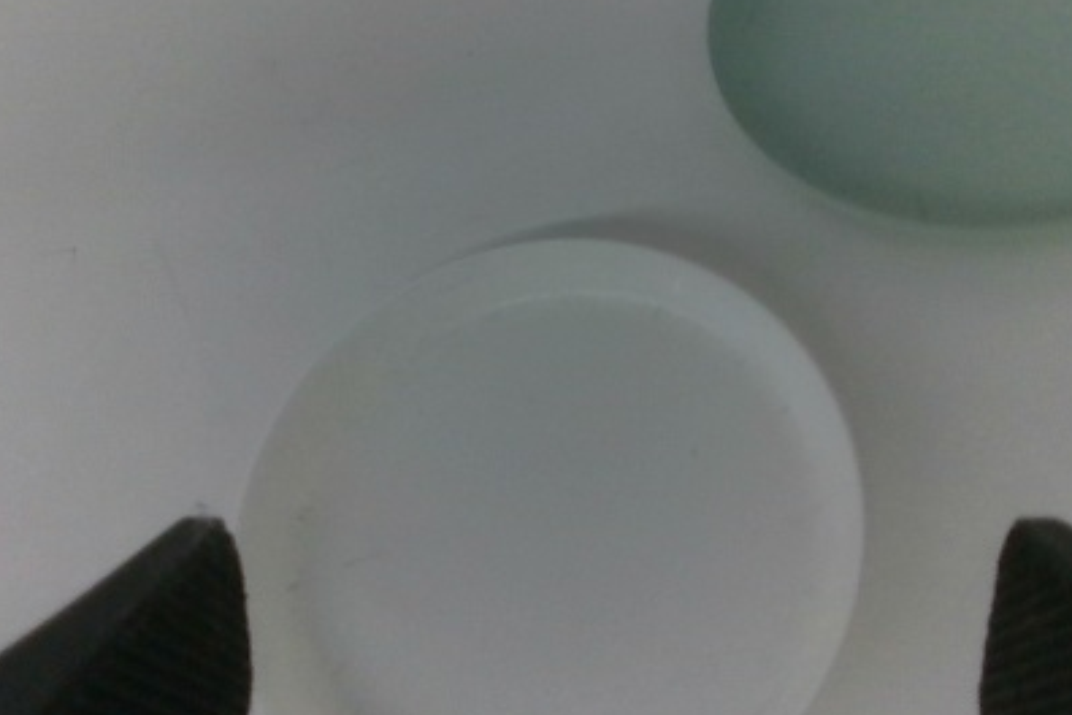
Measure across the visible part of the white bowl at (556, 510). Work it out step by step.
Actual size ≈ 18.6 cm
Opposite edges: (244, 506), (862, 506)
Size in pixels = 862 - 244 = 618 px
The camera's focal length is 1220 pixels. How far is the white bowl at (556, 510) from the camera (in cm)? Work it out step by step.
Distance = focal length × actual size / size in pixels = 1220 × 18.6 / 618 = 36.7 cm
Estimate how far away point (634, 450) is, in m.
0.369
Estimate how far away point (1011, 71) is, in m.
0.407
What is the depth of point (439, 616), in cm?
35.6
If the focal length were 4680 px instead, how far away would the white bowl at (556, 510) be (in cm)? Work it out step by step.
Distance = focal length × actual size / size in pixels = 4680 × 18.6 / 618 = 140.9 cm
